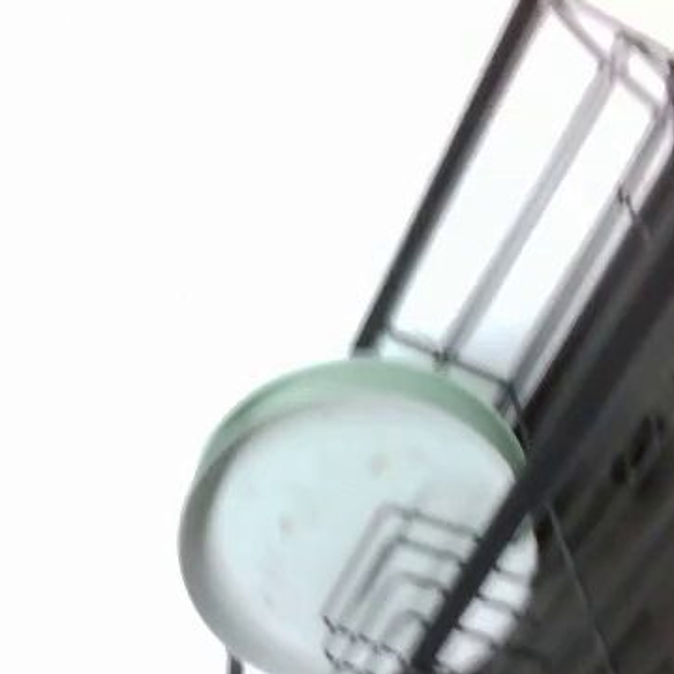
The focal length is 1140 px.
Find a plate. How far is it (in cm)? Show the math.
Location: (312, 470)
Endpoints: (240, 659), (417, 369)
Span in the image = sqrt((417 - 240)**2 + (659 - 369)**2) = 340 px
Real span ~ 18.7 cm
Distance from the camera = focal length * real span / span in the image = 1140 * 18.7 / 340 = 62.7 cm
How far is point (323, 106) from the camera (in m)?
0.615
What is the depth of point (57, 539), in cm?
75.8
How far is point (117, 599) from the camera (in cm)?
78.4
